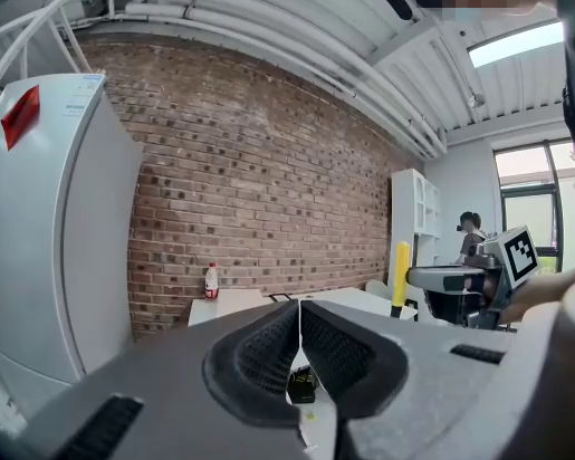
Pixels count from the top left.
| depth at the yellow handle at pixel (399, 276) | 21.2cm |
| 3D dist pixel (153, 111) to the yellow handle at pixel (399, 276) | 133.2cm |
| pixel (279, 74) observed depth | 106.3cm |
